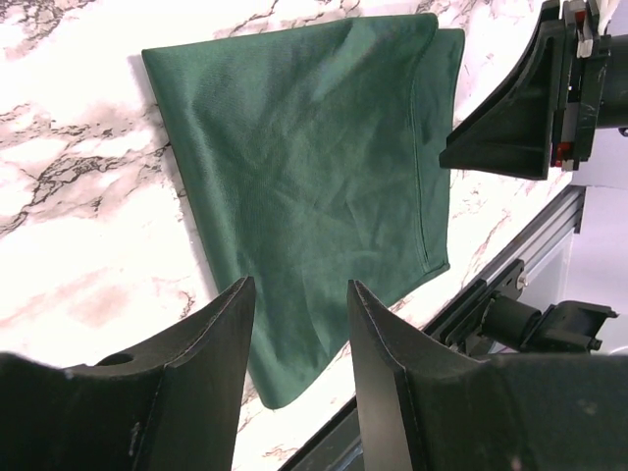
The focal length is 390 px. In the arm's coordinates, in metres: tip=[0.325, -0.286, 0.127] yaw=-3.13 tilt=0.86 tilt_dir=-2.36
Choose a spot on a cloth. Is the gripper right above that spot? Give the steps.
Cloth: pixel (308, 131)
Where the gripper would land: (188, 228)
Offset right in the picture ≈ 0.088 m
Offset up in the picture ≈ 0.053 m
Picture right, in the arm's axes = (cos(yaw), sin(yaw)) = (cos(-3.13), sin(-3.13)) = (-1.000, -0.012)
Picture up, in the arm's axes = (-sin(yaw), cos(yaw)) = (0.012, -1.000)
Move = offset right × picture right + offset up × picture up = 0.088 × (-1.000, -0.012) + 0.053 × (0.012, -1.000) = (-0.087, -0.054) m
Target = tip + move = (0.325, -0.286) + (-0.087, -0.054) = (0.238, -0.340) m
Distance to move = √((-0.087)² + (-0.054)²) = 0.102 m
Lined up (within 0.02 m)? 0.102 ≥ 0.02, so no
